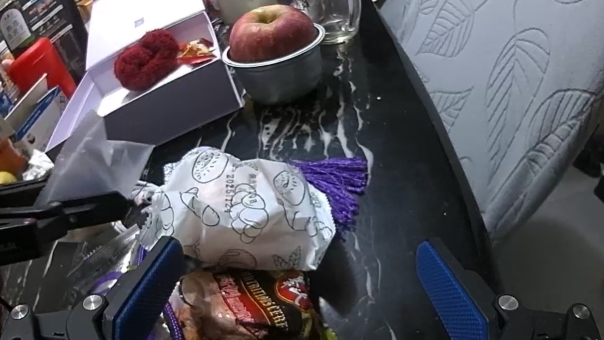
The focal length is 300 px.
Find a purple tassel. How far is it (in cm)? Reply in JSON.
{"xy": [342, 179], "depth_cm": 20.3}
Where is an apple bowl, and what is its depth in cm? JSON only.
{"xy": [280, 80], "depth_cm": 24.5}
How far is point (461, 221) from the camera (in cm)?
16.1
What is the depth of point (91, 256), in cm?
19.8
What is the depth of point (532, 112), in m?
0.222
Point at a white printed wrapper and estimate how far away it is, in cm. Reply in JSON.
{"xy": [256, 214], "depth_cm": 12.6}
